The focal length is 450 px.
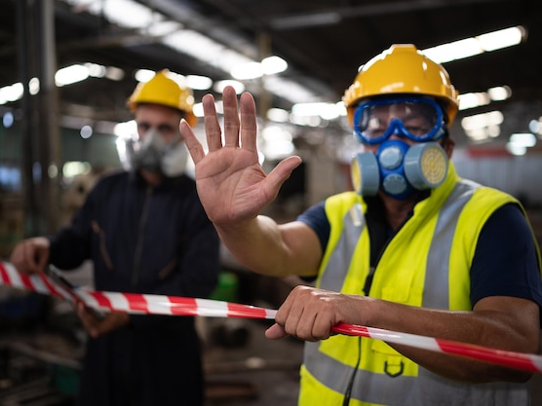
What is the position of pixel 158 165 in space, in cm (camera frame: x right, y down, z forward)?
(-65, -22, 260)

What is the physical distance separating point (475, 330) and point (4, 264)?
8.69 ft

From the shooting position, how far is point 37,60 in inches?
208

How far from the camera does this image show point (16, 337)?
237 inches

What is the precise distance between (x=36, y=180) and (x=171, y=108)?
12.3 ft

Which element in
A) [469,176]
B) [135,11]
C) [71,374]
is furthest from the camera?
[469,176]

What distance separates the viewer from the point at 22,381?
3.92 m

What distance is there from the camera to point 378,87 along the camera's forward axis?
69.4 inches

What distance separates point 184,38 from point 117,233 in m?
7.72

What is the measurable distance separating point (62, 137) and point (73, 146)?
0.74m

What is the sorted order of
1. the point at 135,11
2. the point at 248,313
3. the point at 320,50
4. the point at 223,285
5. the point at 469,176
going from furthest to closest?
the point at 469,176 > the point at 320,50 > the point at 135,11 > the point at 223,285 > the point at 248,313

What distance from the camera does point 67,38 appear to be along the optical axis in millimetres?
8966

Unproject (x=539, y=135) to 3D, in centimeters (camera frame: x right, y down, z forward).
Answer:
(1392, -349, 2337)

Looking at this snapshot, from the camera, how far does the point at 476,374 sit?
127cm

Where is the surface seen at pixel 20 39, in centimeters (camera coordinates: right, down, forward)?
(-294, -192, 525)

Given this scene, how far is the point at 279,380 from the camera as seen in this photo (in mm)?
5059

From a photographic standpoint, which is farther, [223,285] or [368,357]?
[223,285]

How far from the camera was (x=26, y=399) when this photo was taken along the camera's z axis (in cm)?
367

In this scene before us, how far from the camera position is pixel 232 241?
5.28 feet

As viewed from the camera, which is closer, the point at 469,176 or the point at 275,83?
the point at 275,83

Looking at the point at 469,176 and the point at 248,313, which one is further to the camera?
the point at 469,176

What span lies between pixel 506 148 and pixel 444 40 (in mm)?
14970

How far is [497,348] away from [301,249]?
2.64 ft
